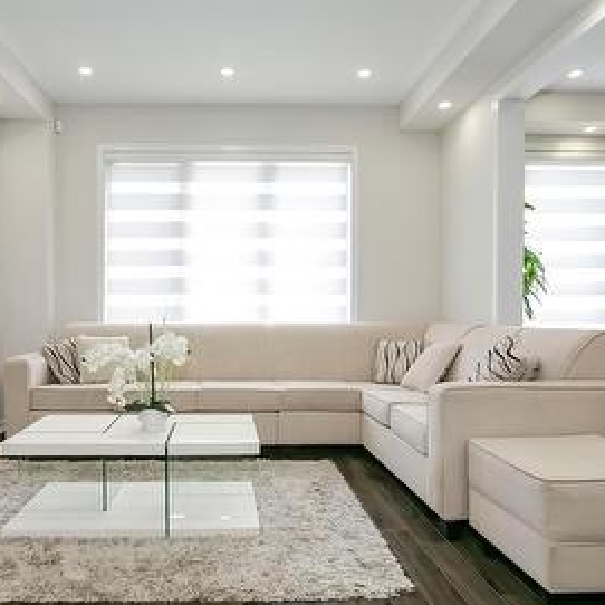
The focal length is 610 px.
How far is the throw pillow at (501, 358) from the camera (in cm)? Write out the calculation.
Edge pixels: (475, 365), (540, 365)
Actual span ≈ 33.2 cm
Span in the image = 540 - 475 = 65 px
Depth = focal length × actual span / span in the image = 610 × 33.2 / 65 = 311.6 cm
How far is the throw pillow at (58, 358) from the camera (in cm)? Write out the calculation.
Edge pixels: (62, 339), (62, 384)
Actual span ≈ 33.7 cm
Span in the image = 384 - 339 = 45 px
Depth = focal length × actual span / span in the image = 610 × 33.7 / 45 = 456.8 cm
